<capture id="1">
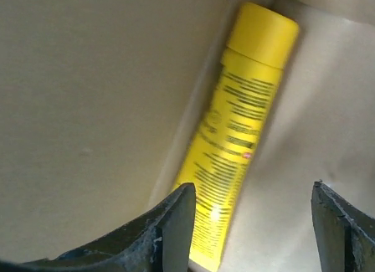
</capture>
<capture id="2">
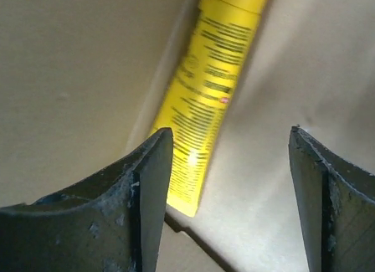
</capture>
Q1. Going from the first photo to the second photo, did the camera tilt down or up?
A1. down

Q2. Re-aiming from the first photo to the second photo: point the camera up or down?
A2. down

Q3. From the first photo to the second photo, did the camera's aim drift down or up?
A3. down

